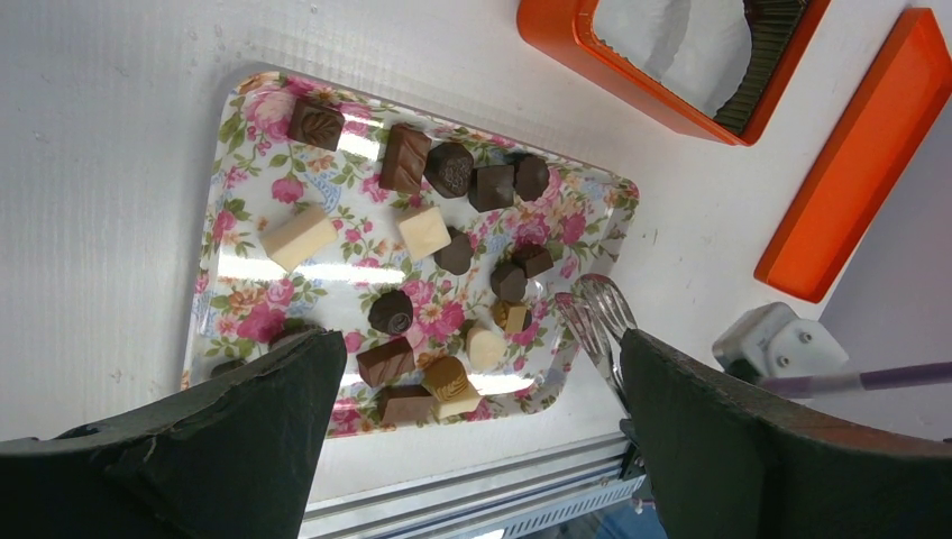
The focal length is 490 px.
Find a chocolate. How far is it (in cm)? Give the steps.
Position in the image: (408, 143)
Edges: (397, 191), (411, 129)
Apparent size = √((411 - 397)² + (191 - 129)²) = 64 px
Real size ≈ 3.5 cm
Distance = focal length · real size / apparent size = 490 · 3.5 / 64 = 26.8 cm
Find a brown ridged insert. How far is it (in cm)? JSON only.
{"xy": [771, 28], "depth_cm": 35.7}
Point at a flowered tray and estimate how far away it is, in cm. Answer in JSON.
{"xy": [275, 176], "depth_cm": 24.9}
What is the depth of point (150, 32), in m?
0.201
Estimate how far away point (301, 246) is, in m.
0.251
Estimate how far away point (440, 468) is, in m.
0.419
